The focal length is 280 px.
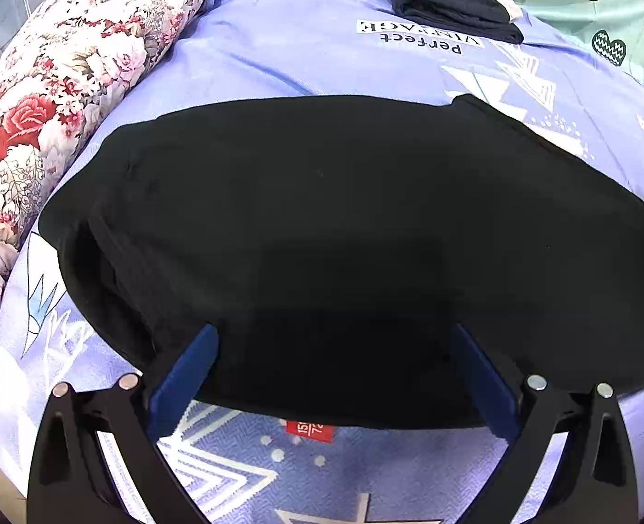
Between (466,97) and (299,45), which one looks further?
(299,45)

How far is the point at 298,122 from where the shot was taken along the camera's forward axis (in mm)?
166

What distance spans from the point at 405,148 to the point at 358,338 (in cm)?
11.7

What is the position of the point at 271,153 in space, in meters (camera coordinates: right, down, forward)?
(-0.030, -0.063, 0.156)

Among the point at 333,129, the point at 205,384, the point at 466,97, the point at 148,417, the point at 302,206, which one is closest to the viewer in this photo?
the point at 148,417

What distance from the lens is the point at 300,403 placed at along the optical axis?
10.6 cm

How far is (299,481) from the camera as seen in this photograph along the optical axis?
9.3 cm

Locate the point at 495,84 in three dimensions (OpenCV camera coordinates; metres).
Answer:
(0.195, -0.196, 0.226)

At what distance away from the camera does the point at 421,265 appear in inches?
5.20

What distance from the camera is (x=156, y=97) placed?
23.5 centimetres

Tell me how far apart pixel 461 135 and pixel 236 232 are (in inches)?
6.44

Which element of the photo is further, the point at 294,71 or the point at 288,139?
the point at 294,71

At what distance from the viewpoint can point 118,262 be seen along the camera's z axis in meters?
0.122

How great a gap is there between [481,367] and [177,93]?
333 millimetres

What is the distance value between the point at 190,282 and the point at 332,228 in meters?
0.075

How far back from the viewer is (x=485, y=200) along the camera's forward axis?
0.485 feet

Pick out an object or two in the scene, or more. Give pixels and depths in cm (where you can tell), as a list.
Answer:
- red label (310,431): 10.6 cm
- purple bedspread (287,56): 23.9 cm
- folded dark garment (452,1)
- floral bolster (57,88)

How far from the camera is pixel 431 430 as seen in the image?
4.04 inches
